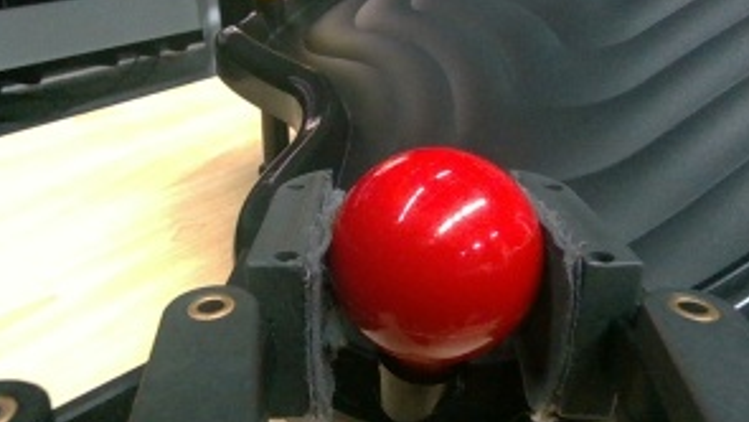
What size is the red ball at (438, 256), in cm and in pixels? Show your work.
Real size ≈ 3.3 cm
Opposite edges: (361, 179), (512, 330)
Apparent size = sqrt((512 - 361)^2 + (330 - 179)^2) = 214 px
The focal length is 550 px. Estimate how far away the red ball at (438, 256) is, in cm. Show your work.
Depth = focal length * real size / apparent size = 550 * 3.3 / 214 = 8.5 cm
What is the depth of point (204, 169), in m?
0.37
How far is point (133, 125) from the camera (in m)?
0.42
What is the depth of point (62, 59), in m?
1.93
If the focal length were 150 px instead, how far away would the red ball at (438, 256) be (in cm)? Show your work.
Depth = focal length * real size / apparent size = 150 * 3.3 / 214 = 2.3 cm
